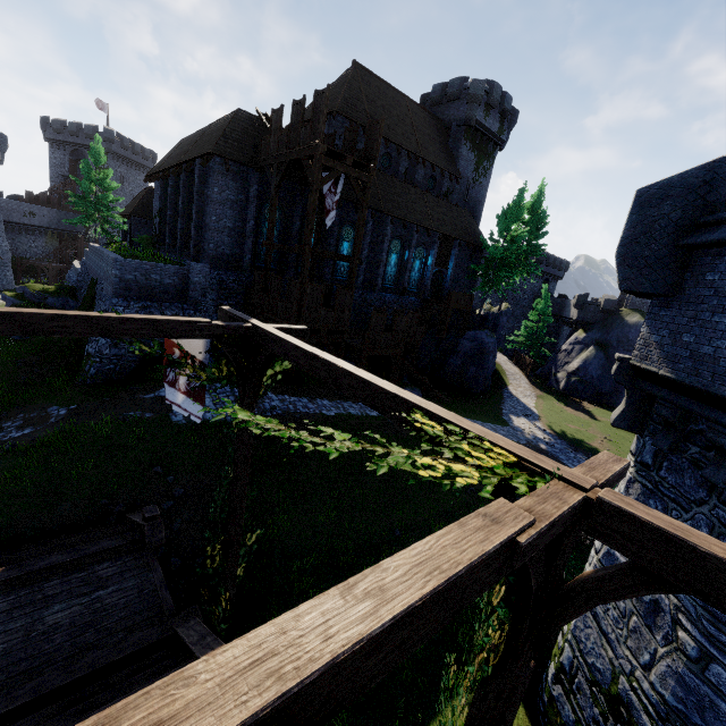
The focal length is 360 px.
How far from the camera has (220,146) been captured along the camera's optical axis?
1928 cm

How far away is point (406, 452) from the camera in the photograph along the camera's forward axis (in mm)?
2607

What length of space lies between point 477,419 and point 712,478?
73.0ft

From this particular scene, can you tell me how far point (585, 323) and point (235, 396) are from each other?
45.3m

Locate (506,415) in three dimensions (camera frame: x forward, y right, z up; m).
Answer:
(30.30, 11.98, -4.40)

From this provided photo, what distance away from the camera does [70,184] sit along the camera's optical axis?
184 feet

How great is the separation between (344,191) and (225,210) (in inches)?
330

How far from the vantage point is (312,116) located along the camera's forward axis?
15.9 m

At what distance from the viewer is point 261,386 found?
775 centimetres

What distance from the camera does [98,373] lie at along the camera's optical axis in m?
16.9

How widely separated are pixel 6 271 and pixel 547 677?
2371 inches

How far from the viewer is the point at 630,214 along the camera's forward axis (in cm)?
662

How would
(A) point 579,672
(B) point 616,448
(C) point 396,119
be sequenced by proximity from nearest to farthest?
(A) point 579,672 → (B) point 616,448 → (C) point 396,119

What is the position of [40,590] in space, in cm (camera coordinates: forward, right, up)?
(681, -606, -427)

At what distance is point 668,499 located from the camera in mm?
6133

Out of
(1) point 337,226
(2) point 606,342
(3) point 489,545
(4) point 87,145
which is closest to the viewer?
(3) point 489,545

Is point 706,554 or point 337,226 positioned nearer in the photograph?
point 706,554

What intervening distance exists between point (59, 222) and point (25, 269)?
8444 mm

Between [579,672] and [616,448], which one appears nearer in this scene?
[579,672]

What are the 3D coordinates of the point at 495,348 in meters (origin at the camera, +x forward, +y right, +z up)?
(34.12, 12.42, 1.33)

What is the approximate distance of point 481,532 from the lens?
2.07 metres

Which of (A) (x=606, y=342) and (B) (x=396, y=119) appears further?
(A) (x=606, y=342)

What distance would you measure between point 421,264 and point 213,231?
58.9 ft
